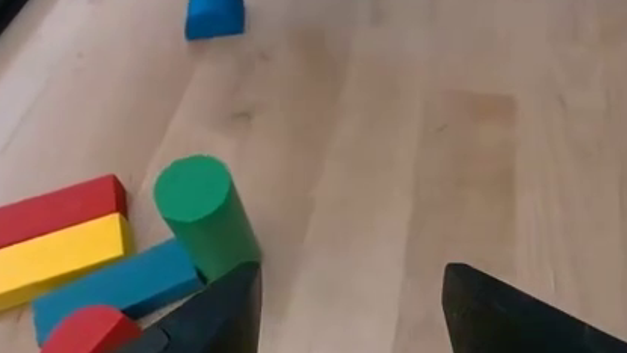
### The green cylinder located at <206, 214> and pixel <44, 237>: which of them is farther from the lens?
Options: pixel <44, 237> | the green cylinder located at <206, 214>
pixel <44, 237>

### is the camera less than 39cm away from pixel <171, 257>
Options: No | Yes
Yes

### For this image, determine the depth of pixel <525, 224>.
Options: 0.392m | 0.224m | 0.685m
0.224m

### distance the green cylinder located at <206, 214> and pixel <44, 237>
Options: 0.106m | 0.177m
0.106m

